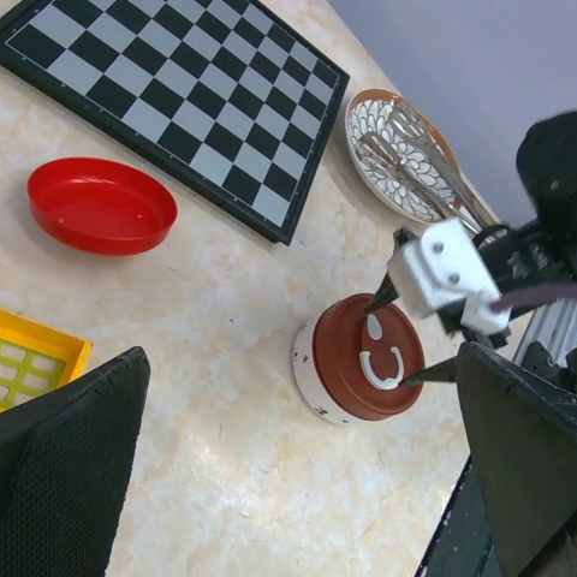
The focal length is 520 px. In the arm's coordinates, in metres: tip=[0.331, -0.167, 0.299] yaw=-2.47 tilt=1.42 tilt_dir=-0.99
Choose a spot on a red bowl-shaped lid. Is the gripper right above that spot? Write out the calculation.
Red bowl-shaped lid: pixel (103, 207)
Spot straight below the gripper: (96, 489)
Gap right in the image: about -0.041 m
Gap up in the image: about 0.217 m
Image right, in the arm's axes = (cos(yaw), sin(yaw)) = (cos(-2.47), sin(-2.47)) = (-0.783, -0.622)
Image up, in the arm's axes = (-sin(yaw), cos(yaw)) = (0.622, -0.783)
Move = gap right * image right + gap up * image up = -0.041 * (-0.783, -0.622) + 0.217 * (0.622, -0.783) = (0.167, -0.144) m
Goal = tip + move = (0.331, -0.167) + (0.167, -0.144) = (0.498, -0.311) m
Length of the move = sqrt(0.167^2 + (-0.144)^2) = 0.221 m
Lined up (within 0.02 m)? 0.221 >= 0.02, so no
